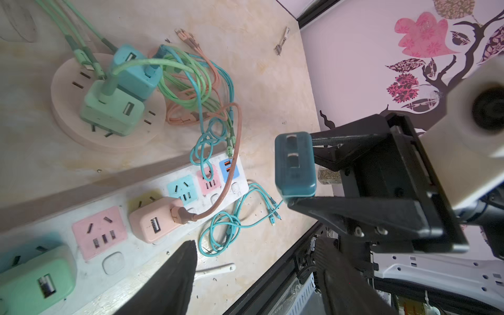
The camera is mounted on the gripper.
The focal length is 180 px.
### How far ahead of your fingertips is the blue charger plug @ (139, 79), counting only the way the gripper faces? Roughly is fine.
roughly 5 inches

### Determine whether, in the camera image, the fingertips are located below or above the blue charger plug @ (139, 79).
below

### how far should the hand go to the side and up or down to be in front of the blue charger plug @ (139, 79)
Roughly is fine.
4 inches left; 3 inches up

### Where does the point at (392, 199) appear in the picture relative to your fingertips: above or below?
above

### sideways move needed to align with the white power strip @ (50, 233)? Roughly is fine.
7 inches left

